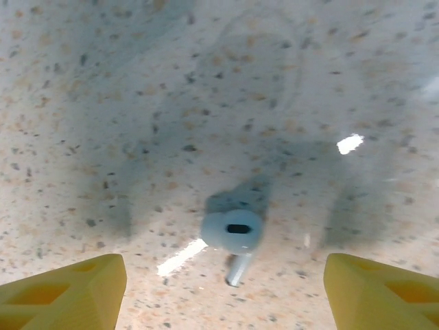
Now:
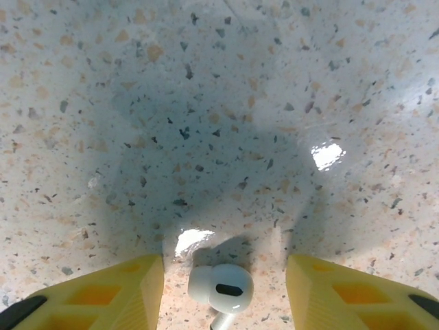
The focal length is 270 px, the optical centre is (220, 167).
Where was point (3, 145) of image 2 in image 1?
[34, 100]
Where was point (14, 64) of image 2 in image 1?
[42, 24]
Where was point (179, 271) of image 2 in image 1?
[193, 221]
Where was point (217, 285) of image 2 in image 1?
[227, 227]
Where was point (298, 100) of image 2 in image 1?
[295, 37]
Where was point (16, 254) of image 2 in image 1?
[47, 206]
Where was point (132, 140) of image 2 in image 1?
[143, 88]
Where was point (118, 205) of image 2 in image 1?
[133, 154]
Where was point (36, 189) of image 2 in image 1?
[62, 141]
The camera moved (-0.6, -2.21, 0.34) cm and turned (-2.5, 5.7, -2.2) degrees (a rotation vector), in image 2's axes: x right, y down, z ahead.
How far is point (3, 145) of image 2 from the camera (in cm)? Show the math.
Same point in image 1: (34, 100)
Lens distortion: small
Without the rotation = (34, 100) rotated by (2.5, -5.7, 2.2) degrees = (-8, 73)
Parallax in y = 73 - 145 = -72 px
Pixels from centre = 73 - 167 = -94 px
Depth = (focal length × move down - pixels from centre × move ahead) / parallax = (270 × (-2.21) - (-94) × 0.34) / (-72) = (-596.7 - (-31.96)) / (-72) = -564.74 / (-72) = 7.8 cm
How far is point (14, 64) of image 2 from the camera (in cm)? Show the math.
Same point in image 1: (42, 24)
Lens distortion: small
Without the rotation = (42, 24) rotated by (2.5, -5.7, 2.2) degrees = (2, -11)
Parallax in y = -11 - 64 = -75 px
Pixels from centre = -11 - 167 = -178 px
Depth = (focal length × move down - pixels from centre × move ahead) / parallax = (270 × (-2.21) - (-178) × 0.34) / (-75) = (-596.7 - (-60.52)) / (-75) = -536.18 / (-75) = 7.1 cm
